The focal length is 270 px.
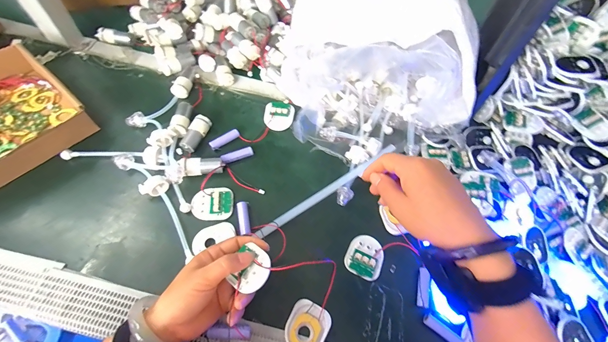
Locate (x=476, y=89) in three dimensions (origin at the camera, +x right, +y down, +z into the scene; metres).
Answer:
(0.291, -0.137, 0.460)

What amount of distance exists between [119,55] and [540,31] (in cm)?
73.7

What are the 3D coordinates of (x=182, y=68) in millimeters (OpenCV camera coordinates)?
(-227, -191, 511)

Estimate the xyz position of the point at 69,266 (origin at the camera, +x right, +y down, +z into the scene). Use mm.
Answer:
(-295, 121, 345)

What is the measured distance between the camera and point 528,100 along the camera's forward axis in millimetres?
444

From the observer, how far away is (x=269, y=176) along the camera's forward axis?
44.2 cm

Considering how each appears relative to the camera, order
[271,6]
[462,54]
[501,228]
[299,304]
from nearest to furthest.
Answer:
[299,304], [501,228], [462,54], [271,6]

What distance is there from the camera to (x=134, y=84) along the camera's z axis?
50.5cm

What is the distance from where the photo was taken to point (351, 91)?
0.479 metres

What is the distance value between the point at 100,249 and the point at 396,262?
40.3 centimetres

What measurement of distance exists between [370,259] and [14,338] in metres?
0.615

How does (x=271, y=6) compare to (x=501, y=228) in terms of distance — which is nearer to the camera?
(x=501, y=228)

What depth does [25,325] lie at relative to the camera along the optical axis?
484mm

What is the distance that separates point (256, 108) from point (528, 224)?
0.462 m

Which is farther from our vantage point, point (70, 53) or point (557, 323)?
point (70, 53)

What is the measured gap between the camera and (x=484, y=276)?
212 mm

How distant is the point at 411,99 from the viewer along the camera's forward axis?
48.8 centimetres

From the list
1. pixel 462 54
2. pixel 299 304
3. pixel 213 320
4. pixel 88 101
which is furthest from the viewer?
pixel 88 101

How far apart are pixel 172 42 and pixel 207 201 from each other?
33.6cm

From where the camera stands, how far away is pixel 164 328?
26.9 cm

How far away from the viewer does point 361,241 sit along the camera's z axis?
0.400m

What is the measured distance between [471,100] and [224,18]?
0.471 m
